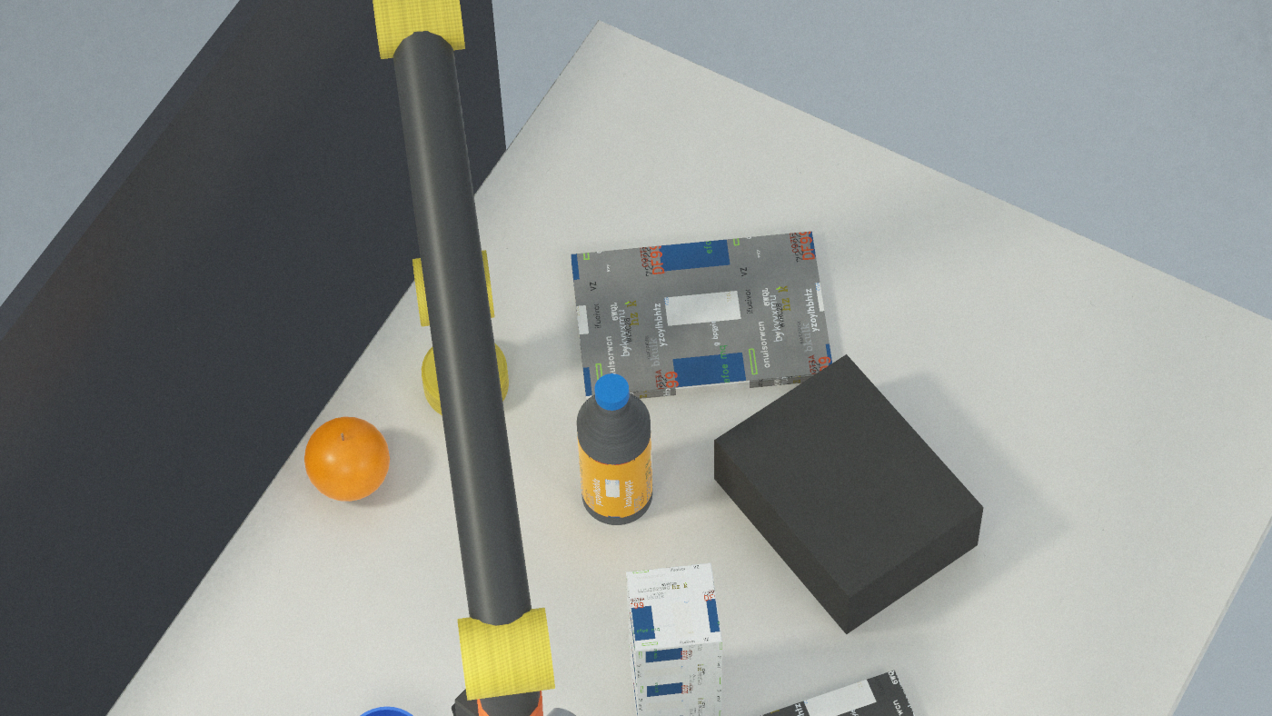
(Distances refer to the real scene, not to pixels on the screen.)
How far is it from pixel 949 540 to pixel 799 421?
6.88 inches

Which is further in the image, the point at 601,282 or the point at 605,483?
the point at 601,282

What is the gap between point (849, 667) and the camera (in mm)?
2834

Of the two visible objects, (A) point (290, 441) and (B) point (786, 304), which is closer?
(B) point (786, 304)

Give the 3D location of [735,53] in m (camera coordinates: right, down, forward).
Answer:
(0.137, -0.420, 4.349)

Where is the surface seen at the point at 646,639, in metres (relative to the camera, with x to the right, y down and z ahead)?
(0.009, 0.236, 2.641)

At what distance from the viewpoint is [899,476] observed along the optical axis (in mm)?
2847

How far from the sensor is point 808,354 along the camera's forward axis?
2987 mm

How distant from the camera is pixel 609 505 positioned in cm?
288.0

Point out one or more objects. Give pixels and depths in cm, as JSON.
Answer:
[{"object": "book", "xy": [702, 315], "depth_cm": 301.2}]

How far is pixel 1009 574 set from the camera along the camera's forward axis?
9.444 feet

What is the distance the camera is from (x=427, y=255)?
7.970 ft

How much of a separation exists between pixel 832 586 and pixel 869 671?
88 mm

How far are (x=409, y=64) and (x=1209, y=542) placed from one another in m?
0.919

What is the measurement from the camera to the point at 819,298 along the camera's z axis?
3.019 meters

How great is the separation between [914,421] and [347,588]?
1.812 feet

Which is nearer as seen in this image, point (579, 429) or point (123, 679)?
point (579, 429)

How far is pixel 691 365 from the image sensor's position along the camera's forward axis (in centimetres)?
298.4
